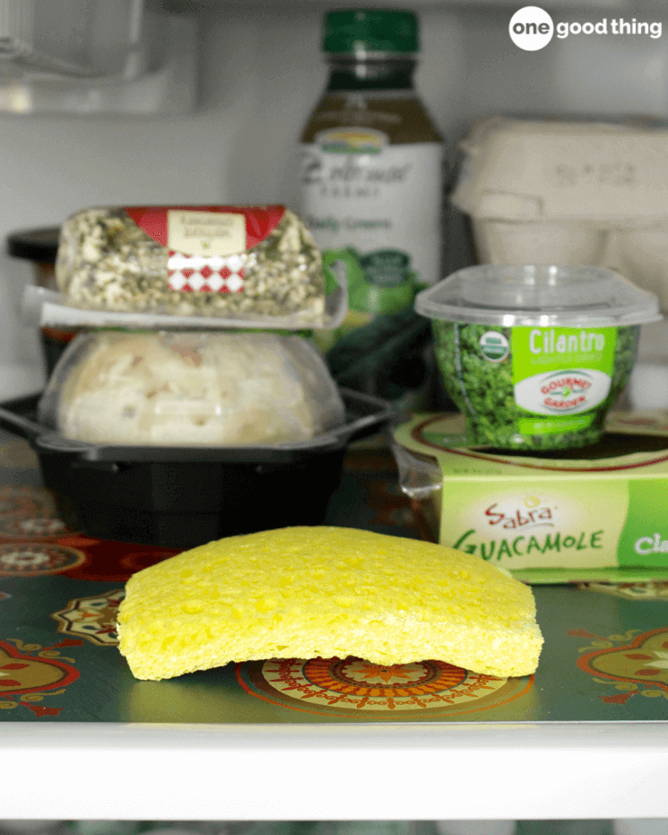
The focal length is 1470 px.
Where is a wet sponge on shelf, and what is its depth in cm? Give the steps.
Position in the image: (325, 605)
Opposite edges: (121, 605), (533, 605)
Apparent size = 533 - 121 = 412 px
Physical size: about 12.6 cm
Depth = focal length * physical size / apparent size = 1470 * 12.6 / 412 = 45.0 cm
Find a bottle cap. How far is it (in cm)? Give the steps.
Position in the image: (370, 30)
Opposite edges: (324, 30), (417, 30)
Apparent size = 417 - 324 = 93 px
Physical size: about 4.1 cm
Depth = focal length * physical size / apparent size = 1470 * 4.1 / 93 = 64.8 cm
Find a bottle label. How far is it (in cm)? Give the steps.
Position in the image: (375, 212)
Opposite edges: (346, 127), (407, 305)
Apparent size = sqrt((407 - 346)^2 + (305 - 127)^2) = 188 px
Physical size: about 8.4 cm
Depth = focal length * physical size / apparent size = 1470 * 8.4 / 188 = 65.7 cm
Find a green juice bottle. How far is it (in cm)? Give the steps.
Position in the image: (376, 197)
Opposite edges: (368, 12), (386, 396)
Apparent size = sqrt((386 - 368)^2 + (396 - 12)^2) = 384 px
Physical size: about 17.2 cm
Depth = focal length * physical size / apparent size = 1470 * 17.2 / 384 = 65.8 cm
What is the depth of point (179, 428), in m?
0.534
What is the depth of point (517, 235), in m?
0.655
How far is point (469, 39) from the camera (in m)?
0.733
